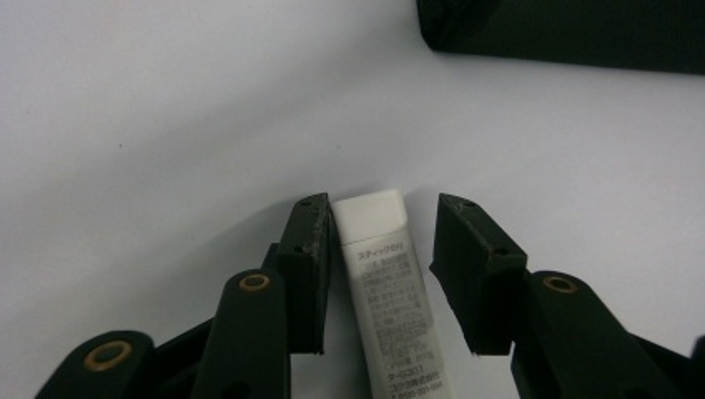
How far into the scene is the spot at [682, 261], counting from the camera? Round it. -> The depth of the spot at [682, 261] is 12 cm.
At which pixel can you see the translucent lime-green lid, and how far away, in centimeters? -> I'd need a view that shows the translucent lime-green lid, and this one doesn't.
From the camera, how far is the spot at [665, 236]? Round it. -> The estimated depth of the spot at [665, 236] from the camera is 12 cm.
Give a pixel on the white tube, and its distance along the optical axis in centimeters. -> [391, 291], 9 cm
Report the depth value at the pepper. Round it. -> I can't spot any pepper.
